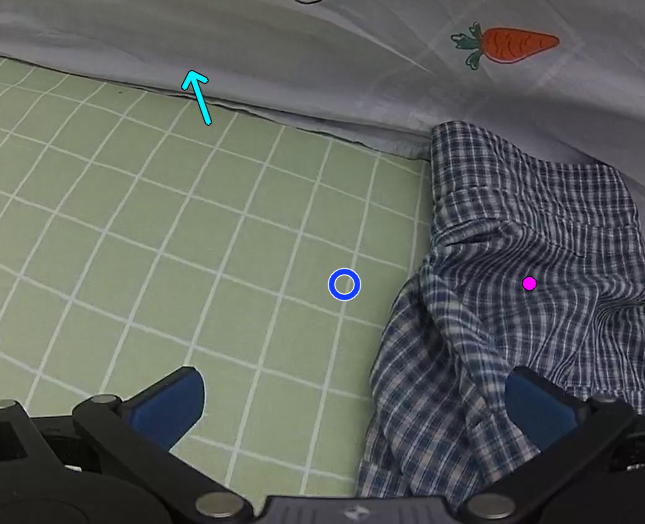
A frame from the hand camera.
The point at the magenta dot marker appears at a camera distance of 28.4 cm.
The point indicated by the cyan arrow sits 32.1 cm from the camera.
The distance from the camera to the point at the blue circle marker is 28.0 cm.
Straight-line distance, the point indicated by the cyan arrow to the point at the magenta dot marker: 28.7 cm.
